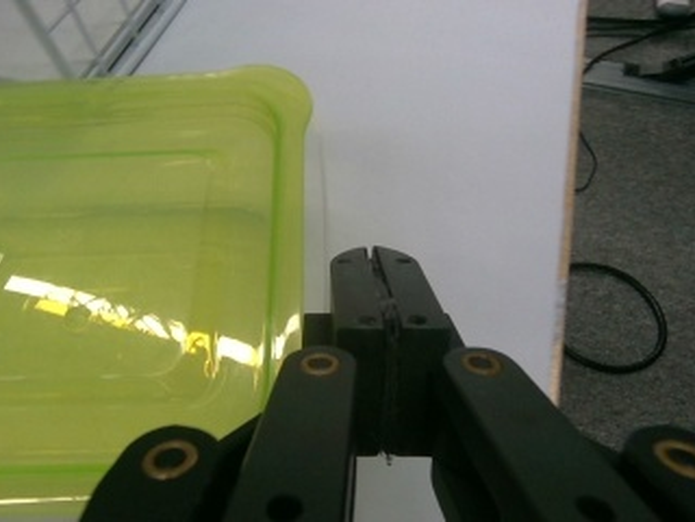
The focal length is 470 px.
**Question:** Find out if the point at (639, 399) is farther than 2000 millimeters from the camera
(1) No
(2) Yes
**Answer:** 1

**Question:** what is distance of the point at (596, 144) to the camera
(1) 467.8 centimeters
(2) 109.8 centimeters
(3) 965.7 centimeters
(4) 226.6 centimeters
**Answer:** 2

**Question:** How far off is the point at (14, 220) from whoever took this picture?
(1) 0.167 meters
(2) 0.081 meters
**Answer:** 1

